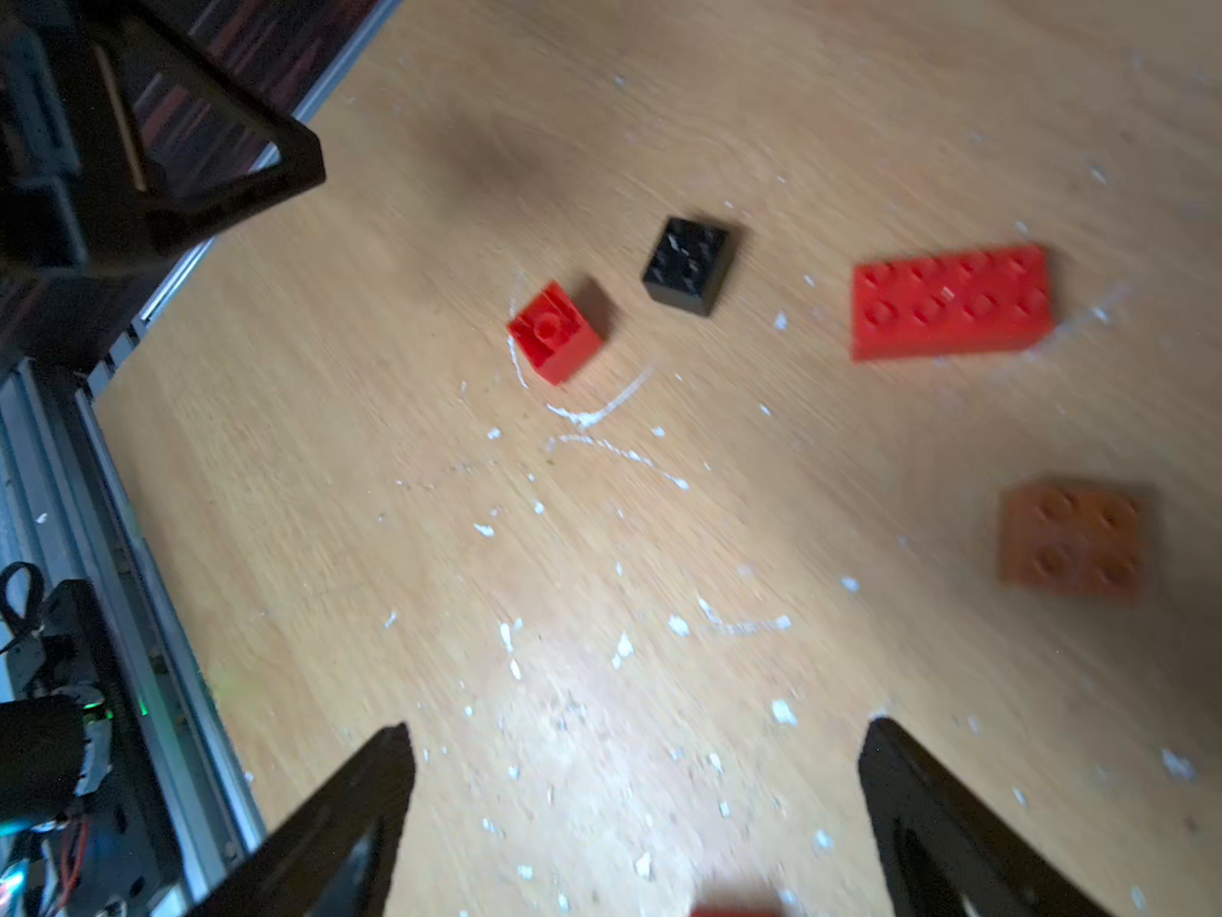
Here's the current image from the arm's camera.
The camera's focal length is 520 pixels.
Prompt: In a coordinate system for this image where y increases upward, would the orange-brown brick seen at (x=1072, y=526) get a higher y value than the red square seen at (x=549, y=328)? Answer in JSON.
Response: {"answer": "no"}

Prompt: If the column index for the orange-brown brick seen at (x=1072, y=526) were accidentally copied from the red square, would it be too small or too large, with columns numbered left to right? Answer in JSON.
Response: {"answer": "too small"}

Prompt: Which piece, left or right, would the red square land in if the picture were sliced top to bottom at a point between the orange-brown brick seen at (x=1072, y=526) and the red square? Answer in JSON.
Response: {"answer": "left"}

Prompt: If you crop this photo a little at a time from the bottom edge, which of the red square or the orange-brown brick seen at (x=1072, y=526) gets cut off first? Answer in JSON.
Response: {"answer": "the orange-brown brick"}

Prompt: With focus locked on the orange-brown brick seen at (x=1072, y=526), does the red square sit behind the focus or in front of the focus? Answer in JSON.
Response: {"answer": "behind the focus"}

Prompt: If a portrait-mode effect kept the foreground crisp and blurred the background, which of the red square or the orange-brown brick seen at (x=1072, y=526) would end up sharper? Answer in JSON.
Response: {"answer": "the orange-brown brick"}

